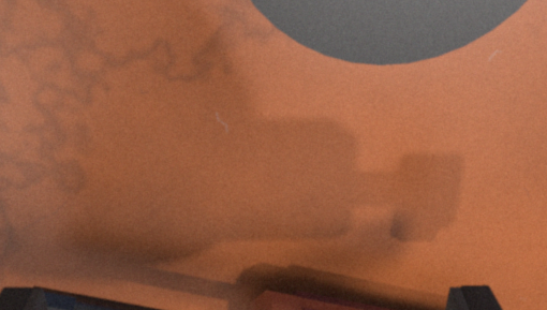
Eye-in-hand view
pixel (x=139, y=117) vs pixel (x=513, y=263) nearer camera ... Pixel (x=139, y=117).
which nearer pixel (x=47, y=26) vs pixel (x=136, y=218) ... Pixel (x=47, y=26).
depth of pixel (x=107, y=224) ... 14.1 cm.
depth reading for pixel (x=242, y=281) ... 15.1 cm.
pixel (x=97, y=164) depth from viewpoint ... 13.2 cm.
